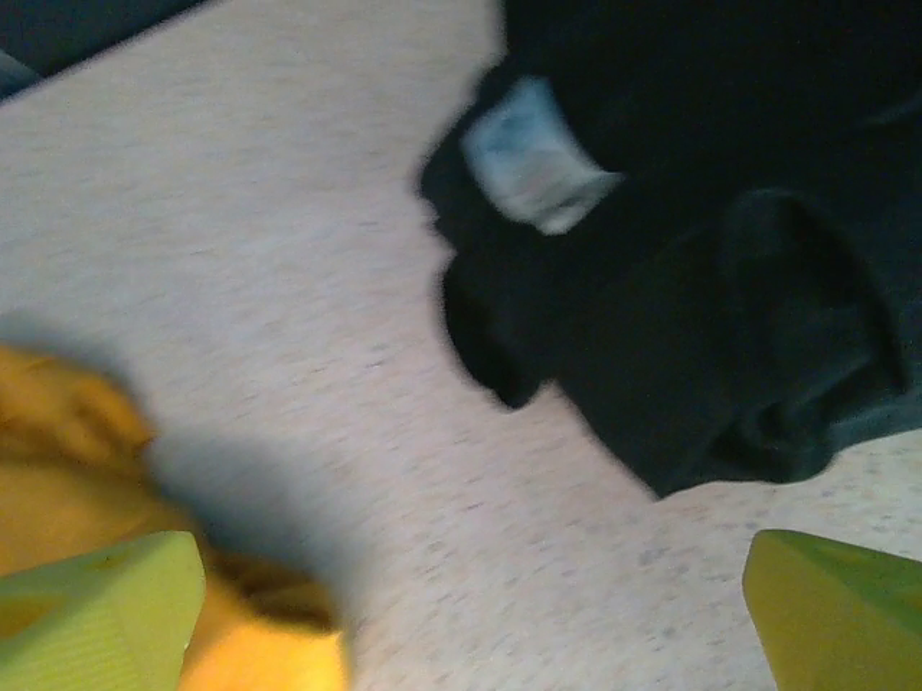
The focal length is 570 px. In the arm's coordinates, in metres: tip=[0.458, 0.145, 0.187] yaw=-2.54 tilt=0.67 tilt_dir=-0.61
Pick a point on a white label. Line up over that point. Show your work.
White label: pixel (529, 164)
Spot straight below the gripper: (573, 482)
Error right in the image ~ 0.002 m
Error up in the image ~ 0.100 m
Image right, in the arm's axes = (cos(yaw), sin(yaw)) = (cos(-2.54), sin(-2.54)) = (-0.824, -0.566)
Image up, in the arm's axes = (-sin(yaw), cos(yaw)) = (0.566, -0.824)
Move = error right * image right + error up * image up = 0.002 * (-0.824, -0.566) + 0.100 * (0.566, -0.824) = (0.055, -0.084) m
Target = tip + move = (0.458, 0.145) + (0.055, -0.084) = (0.513, 0.061) m
Distance to move = sqrt(0.055**2 + (-0.084)**2) = 0.100 m
Lined up already (within 0.02 m)? 0.100 >= 0.02, so no
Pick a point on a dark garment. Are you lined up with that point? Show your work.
Dark garment: pixel (725, 317)
Spot straight below the gripper: (573, 482)
Error right in the image ~ 0.055 m
Error up in the image ~ 0.053 m
Image right, in the arm's axes = (cos(yaw), sin(yaw)) = (cos(-2.54), sin(-2.54)) = (-0.824, -0.566)
Image up, in the arm's axes = (-sin(yaw), cos(yaw)) = (0.566, -0.824)
Move = error right * image right + error up * image up = 0.055 * (-0.824, -0.566) + 0.053 * (0.566, -0.824) = (-0.015, -0.075) m
Target = tip + move = (0.458, 0.145) + (-0.015, -0.075) = (0.443, 0.070) m
Distance to move = sqrt((-0.015)**2 + (-0.075)**2) = 0.076 m
Lined up (within 0.02 m)? 0.076 >= 0.02, so no
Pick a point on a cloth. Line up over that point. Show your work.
Cloth: pixel (78, 493)
Spot straight below the gripper: (573, 482)
Error right in the image ~ -0.249 m
Error up in the image ~ -0.005 m
Image right, in the arm's axes = (cos(yaw), sin(yaw)) = (cos(-2.54), sin(-2.54)) = (-0.824, -0.566)
Image up, in the arm's axes = (-sin(yaw), cos(yaw)) = (0.566, -0.824)
Move = error right * image right + error up * image up = -0.249 * (-0.824, -0.566) + (-0.005) * (0.566, -0.824) = (0.202, 0.145) m
Target = tip + move = (0.458, 0.145) + (0.202, 0.145) = (0.660, 0.290) m
Distance to move = sqrt(0.202**2 + 0.145**2) = 0.249 m
Lined up already (within 0.02 m)? 0.249 >= 0.02, so no
